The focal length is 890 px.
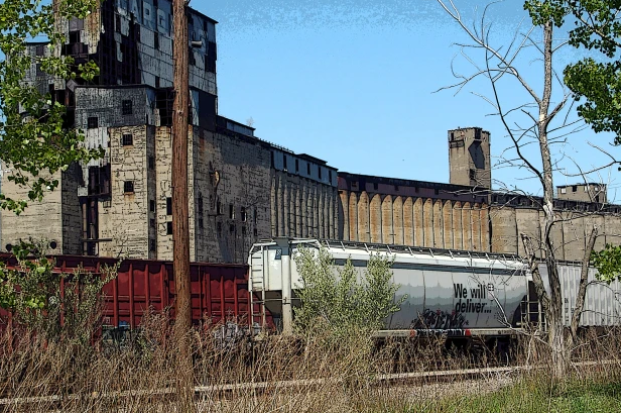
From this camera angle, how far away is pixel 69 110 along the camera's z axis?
5925cm

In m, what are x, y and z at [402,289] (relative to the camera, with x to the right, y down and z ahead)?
(2.51, 2.25, 24.08)

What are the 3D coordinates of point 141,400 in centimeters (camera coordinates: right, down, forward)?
(-195, 223, 1025)

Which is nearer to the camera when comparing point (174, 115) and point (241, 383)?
point (241, 383)

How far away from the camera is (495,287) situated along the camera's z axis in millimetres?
27458

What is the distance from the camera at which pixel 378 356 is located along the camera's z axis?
1356 cm

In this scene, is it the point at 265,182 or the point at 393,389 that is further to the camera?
the point at 265,182

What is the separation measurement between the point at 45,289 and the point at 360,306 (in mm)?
6713

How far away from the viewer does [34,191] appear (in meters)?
11.1

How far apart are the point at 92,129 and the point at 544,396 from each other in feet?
156

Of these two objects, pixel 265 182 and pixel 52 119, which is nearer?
pixel 52 119

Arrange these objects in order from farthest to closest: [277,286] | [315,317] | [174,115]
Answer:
[277,286] → [315,317] → [174,115]

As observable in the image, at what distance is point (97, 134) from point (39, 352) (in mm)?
49716

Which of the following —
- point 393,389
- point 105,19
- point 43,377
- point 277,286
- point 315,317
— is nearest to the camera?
point 43,377

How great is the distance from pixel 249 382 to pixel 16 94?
4.55 m

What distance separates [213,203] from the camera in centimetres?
5899

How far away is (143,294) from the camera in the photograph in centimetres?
2484

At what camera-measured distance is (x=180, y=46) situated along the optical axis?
53.0 feet

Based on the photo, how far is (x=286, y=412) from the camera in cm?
1022

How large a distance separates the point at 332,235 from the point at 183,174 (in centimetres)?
6232

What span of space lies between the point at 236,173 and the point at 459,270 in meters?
37.1

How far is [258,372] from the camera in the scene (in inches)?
449

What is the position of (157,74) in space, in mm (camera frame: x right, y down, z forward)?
(-12512, -10819, 72510)
